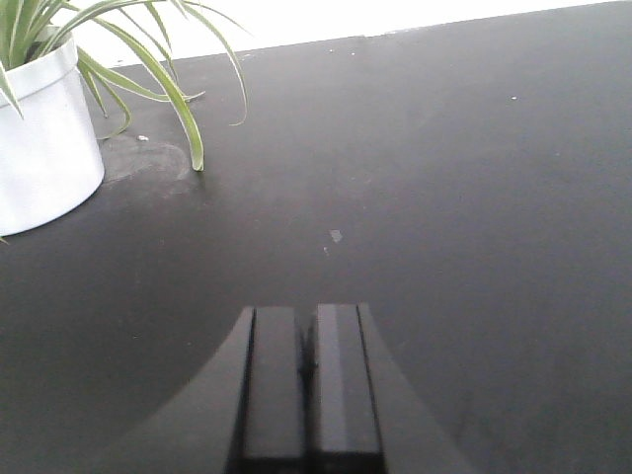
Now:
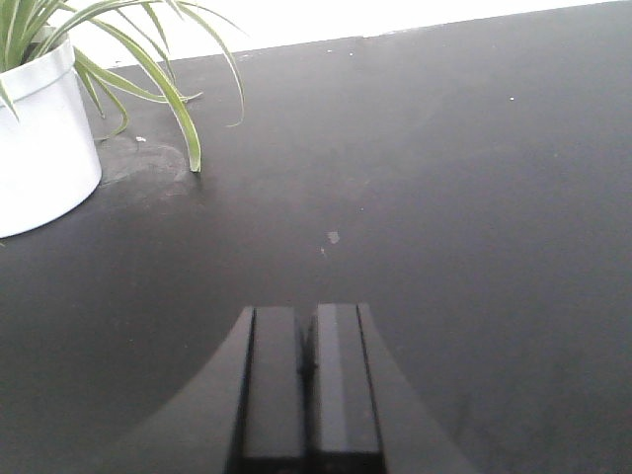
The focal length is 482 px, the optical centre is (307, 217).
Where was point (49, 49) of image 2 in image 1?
[53, 48]
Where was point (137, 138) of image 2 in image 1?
[140, 137]
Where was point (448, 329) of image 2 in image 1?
[450, 327]
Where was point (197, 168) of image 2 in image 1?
[200, 167]
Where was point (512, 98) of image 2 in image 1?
[514, 97]
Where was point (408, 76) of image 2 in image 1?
[410, 76]
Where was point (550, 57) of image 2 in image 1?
[552, 57]
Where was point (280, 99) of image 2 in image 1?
[283, 98]
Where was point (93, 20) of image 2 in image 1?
[96, 19]
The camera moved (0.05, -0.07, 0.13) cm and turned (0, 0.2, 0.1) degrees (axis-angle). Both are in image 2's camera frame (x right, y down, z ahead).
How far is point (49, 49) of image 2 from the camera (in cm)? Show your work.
In image 1: (53, 48)
Lens distortion: small
Corrected for the turn = (53, 48) rotated by (0, -0.2, -0.1) degrees = (51, 48)
Parallax in x = 51 - 49 = 2 px, too small to triangulate
Depth by eye ≈ 40.5 cm
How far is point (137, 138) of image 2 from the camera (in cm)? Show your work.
In image 1: (140, 137)
Lens distortion: small
Corrected for the turn = (140, 137) rotated by (0, -0.2, -0.1) degrees = (138, 137)
Parallax in x = 138 - 137 = 1 px, too small to triangulate
Depth by eye ≈ 54.0 cm
